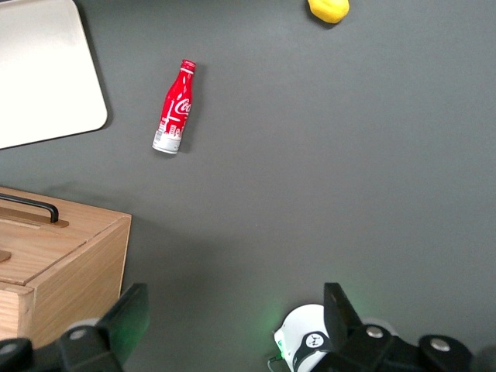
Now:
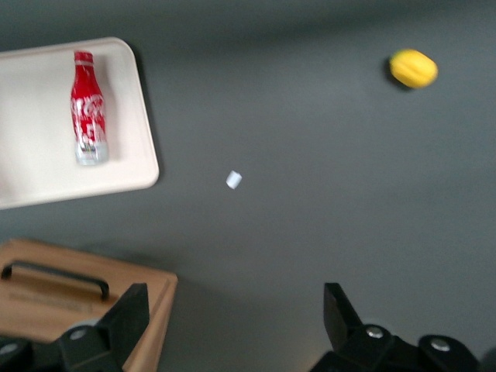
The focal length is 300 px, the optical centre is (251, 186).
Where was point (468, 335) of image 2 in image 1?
[416, 267]
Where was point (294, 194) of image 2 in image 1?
[233, 132]
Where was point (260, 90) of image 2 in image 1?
[192, 34]
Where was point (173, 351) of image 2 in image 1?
hidden
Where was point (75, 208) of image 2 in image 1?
[36, 154]
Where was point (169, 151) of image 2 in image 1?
[115, 96]
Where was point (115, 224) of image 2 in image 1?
[72, 167]
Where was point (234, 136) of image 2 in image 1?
[173, 79]
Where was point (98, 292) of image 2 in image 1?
[48, 216]
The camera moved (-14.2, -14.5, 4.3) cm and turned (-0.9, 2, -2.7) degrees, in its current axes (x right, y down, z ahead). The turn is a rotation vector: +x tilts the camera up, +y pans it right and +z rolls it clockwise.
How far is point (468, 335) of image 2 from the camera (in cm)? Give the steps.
Match in image 1: (416, 267)
Lens distortion: small
Corrected for the turn = (416, 267) rotated by (0.9, -2, 2.7) degrees = (398, 268)
Parallax in x = 398 − 468 = -70 px
Pixels from centre = 398 − 251 = 147 px
Depth = (focal length × move right − pixels from centre × move ahead) ÷ parallax = (300 × (-14.2) − 147 × 4.3) ÷ (-70) = (-4260 − 632.1) ÷ (-70) = -4892.1 ÷ (-70) = 69.9 cm
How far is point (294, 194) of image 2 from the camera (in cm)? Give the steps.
Match in image 1: (233, 132)
Lens distortion: small
Corrected for the turn = (233, 132) rotated by (0.9, -2, 2.7) degrees = (225, 126)
Parallax in x = 225 − 294 = -69 px
Pixels from centre = 225 − 251 = -26 px
Depth = (focal length × move right − pixels from centre × move ahead) ÷ parallax = (300 × (-14.2) − (-26) × 4.3) ÷ (-69) = (-4260 − (-111.8)) ÷ (-69) = -4148.2 ÷ (-69) = 60.1 cm
